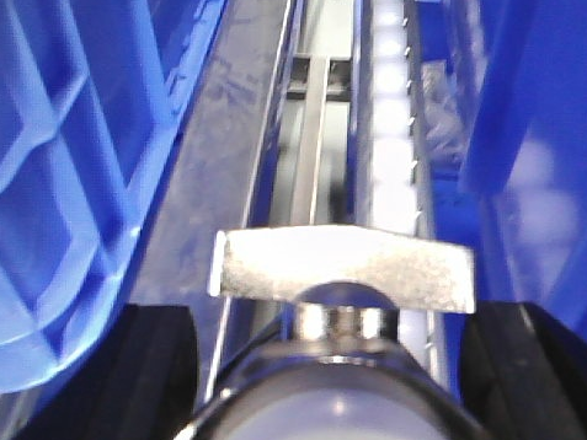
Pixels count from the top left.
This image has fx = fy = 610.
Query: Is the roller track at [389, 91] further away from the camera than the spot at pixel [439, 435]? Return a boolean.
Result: true
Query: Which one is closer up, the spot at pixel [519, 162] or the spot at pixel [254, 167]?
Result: the spot at pixel [519, 162]
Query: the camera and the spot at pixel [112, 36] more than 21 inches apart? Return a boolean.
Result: false
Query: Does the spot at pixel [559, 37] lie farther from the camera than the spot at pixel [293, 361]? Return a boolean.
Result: true
